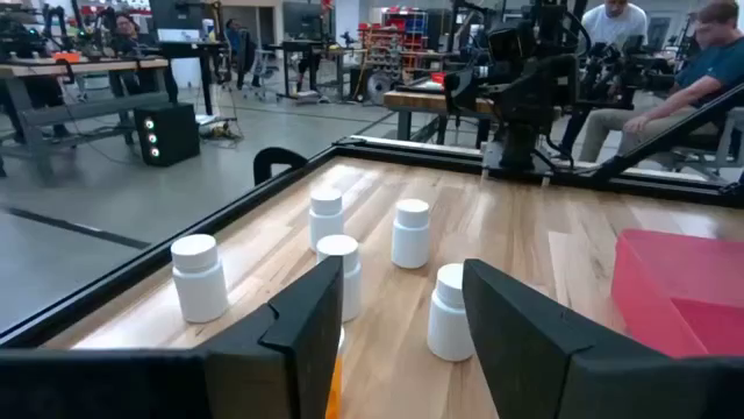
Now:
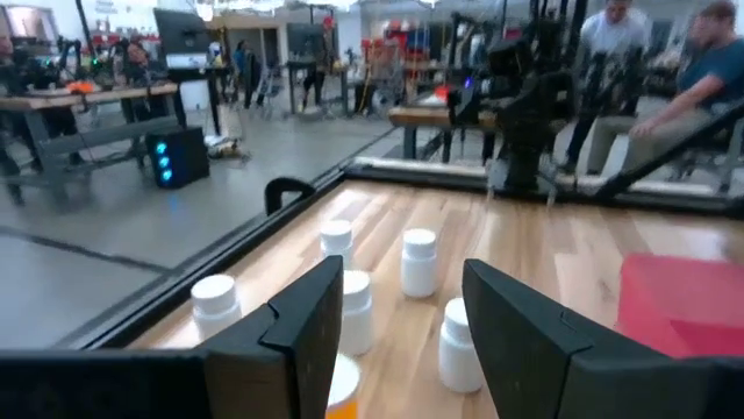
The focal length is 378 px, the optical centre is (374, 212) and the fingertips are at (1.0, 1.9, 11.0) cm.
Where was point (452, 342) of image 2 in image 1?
[442, 306]
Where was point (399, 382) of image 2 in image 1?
[386, 350]
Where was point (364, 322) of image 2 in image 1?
[352, 288]
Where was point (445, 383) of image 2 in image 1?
[433, 350]
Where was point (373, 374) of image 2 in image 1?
[359, 341]
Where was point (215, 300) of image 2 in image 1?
[195, 258]
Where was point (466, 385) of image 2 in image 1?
[455, 353]
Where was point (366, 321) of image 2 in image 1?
[354, 287]
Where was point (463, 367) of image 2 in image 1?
[452, 334]
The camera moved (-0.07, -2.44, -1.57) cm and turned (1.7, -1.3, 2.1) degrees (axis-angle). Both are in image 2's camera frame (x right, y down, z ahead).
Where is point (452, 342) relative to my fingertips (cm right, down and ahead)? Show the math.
Same point in image 1: (442, 306)
Lens distortion: small
With the camera's turn undone = (442, 306) rotated by (-1.7, 1.3, -2.1) degrees = (455, 316)
Parallax in y = 316 - 342 = -26 px
Pixels from centre = 316 - 212 = 104 px
Depth = (focal length * move down - pixels from centre * move ahead) / parallax = (378 * (-2.44) - 104 * (-1.57)) / (-26) = (-922.32 - (-163.28)) / (-26) = -759.04 / (-26) = 29.2 cm
Right of the camera = (x - centre x) * depth / focal length = (452 - 374) * 29.2 / 378 = 6.0 cm
Down from the camera = (y - centre y) * depth / focal length = (342 - 212) * 29.2 / 378 = 10.0 cm
Offset = (right, down, depth) - fingertips = (6.0, 10.0, 29.2) - (1.0, 1.9, 11.0) = (5.0, 8.1, 18.2) cm
Between the fingers? no
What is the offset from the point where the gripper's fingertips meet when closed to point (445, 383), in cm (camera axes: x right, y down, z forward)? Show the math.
Same point in image 1: (433, 350)
Lens distortion: small
With the camera's turn undone = (433, 350) rotated by (-1.7, 1.3, -2.1) degrees = (448, 361)
Parallax in y = 361 - 383 = -22 px
Pixels from centre = 361 - 212 = 149 px
Depth = (focal length * move down - pixels from centre * move ahead) / parallax = (378 * (-2.44) - 149 * (-1.57)) / (-22) = (-922.32 - (-233.93)) / (-22) = -688.39 / (-22) = 31.3 cm
Right of the camera = (x - centre x) * depth / focal length = (445 - 374) * 31.3 / 378 = 5.9 cm
Down from the camera = (y - centre y) * depth / focal length = (383 - 212) * 31.3 / 378 = 14.2 cm
Offset = (right, down, depth) - fingertips = (5.9, 14.2, 31.3) - (1.0, 1.9, 11.0) = (4.9, 12.3, 20.3) cm
Between the fingers? no
